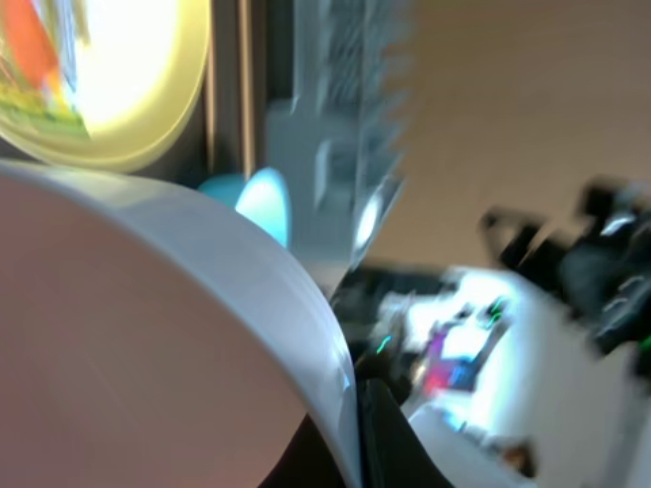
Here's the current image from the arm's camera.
* **depth at the surface at (129, 225):** 0.07 m
* **range the surface at (58, 346) to the surface at (152, 308):** 0.03 m
* **depth to the surface at (58, 346):** 0.12 m
* **nearer of the surface at (152, 308) and the surface at (262, 178):** the surface at (152, 308)
* **the surface at (498, 229) camera depth:** 0.47 m
* **the surface at (166, 21) depth (from camera):** 0.27 m
* **Euclidean distance the surface at (166, 21) to the surface at (129, 225):** 0.25 m
* **the surface at (166, 358) camera depth:** 0.13 m
